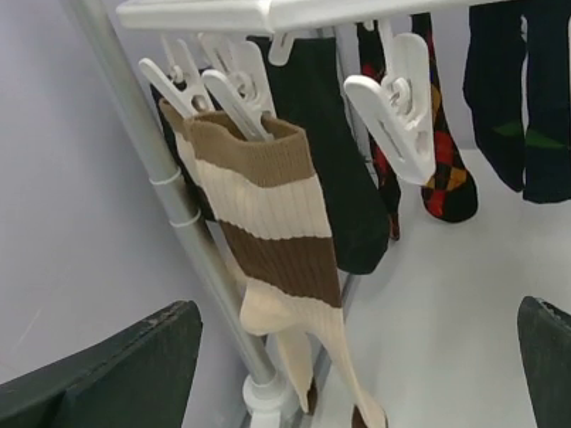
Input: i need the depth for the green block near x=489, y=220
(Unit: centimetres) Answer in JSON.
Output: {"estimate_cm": null}
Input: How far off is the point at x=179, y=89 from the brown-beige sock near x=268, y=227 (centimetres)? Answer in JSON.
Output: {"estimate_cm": 9.7}
